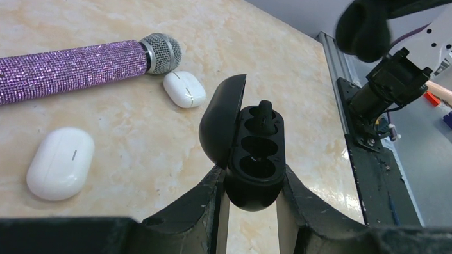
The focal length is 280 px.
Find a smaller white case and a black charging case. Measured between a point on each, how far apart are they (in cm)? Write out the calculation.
Smaller white case: at (184, 87), depth ≈ 33.8 cm
Black charging case: at (252, 157), depth ≈ 11.5 cm
Gap in the image plane ≈ 10.6 cm
Depth gap = 33.8 - 11.5 = 22.3 cm
Straight-line distance = √(gap in the image plane² + depth gap²) = √(10.6² + 22.3²) = 24.7 cm
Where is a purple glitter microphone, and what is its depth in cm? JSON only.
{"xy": [65, 68], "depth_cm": 25.9}
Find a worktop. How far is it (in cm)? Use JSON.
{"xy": [129, 135], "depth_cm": 28.9}
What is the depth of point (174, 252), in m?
0.051
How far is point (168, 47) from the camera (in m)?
0.332
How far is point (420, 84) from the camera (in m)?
0.445
